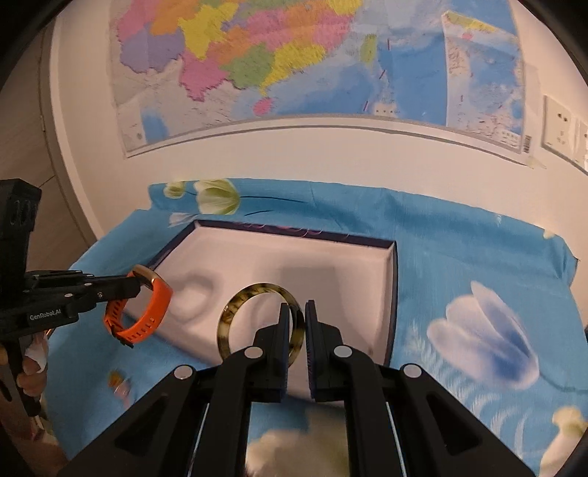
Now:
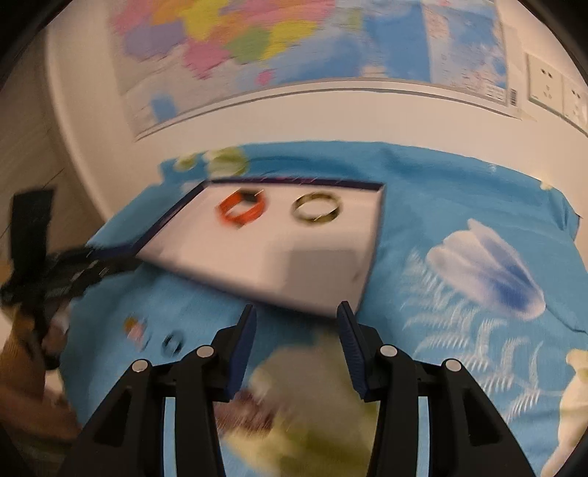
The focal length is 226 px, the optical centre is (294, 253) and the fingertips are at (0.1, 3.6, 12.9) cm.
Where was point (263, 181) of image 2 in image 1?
[263, 228]
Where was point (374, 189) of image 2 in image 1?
[383, 247]
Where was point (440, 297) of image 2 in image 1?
[438, 375]
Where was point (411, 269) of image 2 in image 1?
[411, 346]
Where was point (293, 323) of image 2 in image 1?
[285, 407]
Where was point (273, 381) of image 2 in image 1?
[264, 462]
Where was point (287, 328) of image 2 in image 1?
[279, 411]
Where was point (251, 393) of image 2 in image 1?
[244, 470]
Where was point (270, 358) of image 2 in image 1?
[262, 439]
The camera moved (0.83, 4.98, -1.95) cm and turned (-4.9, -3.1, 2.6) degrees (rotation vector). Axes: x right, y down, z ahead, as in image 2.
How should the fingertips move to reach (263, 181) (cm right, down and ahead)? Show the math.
In image 1: (263, 228)
Lens distortion: too large to triangulate
Depth ≈ 31.9 cm
Right of the camera ≈ -4.6 cm
Down from the camera ≈ -10.8 cm
Offset = (right, down, depth) - fingertips = (-4.6, -10.8, 31.9) - (0.1, 3.6, 12.9) = (-4.7, -14.4, 19.0) cm
Between the fingers? no
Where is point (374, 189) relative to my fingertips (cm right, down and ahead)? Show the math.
In image 1: (383, 247)
Lens distortion: too large to triangulate
Depth ≈ 26.0 cm
Right of the camera ≈ 9.9 cm
Down from the camera ≈ -8.1 cm
Offset = (right, down, depth) - fingertips = (9.9, -8.1, 26.0) - (0.1, 3.6, 12.9) = (9.8, -11.7, 13.1) cm
Between the fingers? no
